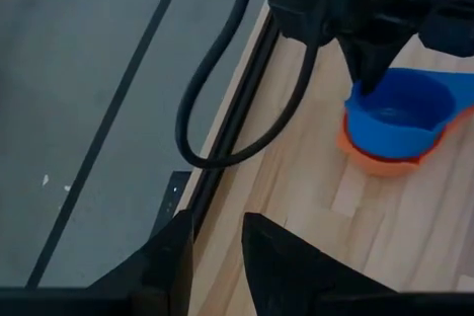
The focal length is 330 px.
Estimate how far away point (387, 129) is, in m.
0.265
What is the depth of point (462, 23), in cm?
18.5
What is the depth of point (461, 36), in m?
0.188
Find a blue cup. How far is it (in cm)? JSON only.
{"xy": [400, 116], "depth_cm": 31.7}
